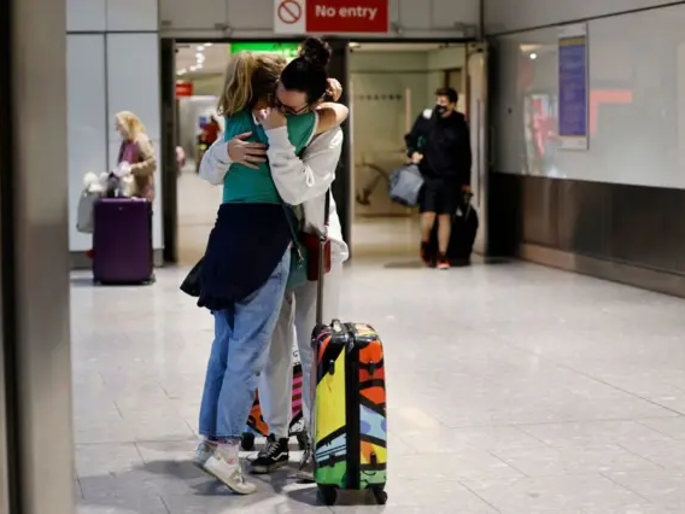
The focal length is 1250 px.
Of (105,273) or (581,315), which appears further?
(105,273)

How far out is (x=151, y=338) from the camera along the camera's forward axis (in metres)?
8.72

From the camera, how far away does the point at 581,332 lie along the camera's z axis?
8.80m

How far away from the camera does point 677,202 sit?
10.6 m

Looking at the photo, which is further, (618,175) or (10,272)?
(618,175)

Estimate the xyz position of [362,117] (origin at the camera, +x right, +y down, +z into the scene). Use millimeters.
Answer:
(344, -2406, 21554)

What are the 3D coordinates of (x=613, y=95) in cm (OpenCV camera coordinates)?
(256, -152, 1182)

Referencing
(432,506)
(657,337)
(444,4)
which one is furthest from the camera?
(444,4)

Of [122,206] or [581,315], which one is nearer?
[581,315]

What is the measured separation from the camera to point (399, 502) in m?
4.57

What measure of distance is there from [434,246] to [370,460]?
367 inches

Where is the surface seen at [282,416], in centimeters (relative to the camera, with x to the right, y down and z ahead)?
(-24, 65, 504)

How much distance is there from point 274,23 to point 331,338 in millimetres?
9978

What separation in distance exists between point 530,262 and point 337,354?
9.65 metres

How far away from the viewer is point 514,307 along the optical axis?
10231 millimetres

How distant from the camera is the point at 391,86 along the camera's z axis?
21482 mm

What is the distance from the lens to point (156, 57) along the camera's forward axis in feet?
44.3

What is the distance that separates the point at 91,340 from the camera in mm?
8610

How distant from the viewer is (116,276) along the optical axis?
39.1 feet

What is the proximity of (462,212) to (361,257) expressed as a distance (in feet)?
5.11

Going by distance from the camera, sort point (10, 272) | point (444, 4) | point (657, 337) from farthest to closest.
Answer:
point (444, 4), point (657, 337), point (10, 272)

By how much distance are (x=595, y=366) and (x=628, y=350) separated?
65cm

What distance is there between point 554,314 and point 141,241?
4181 mm
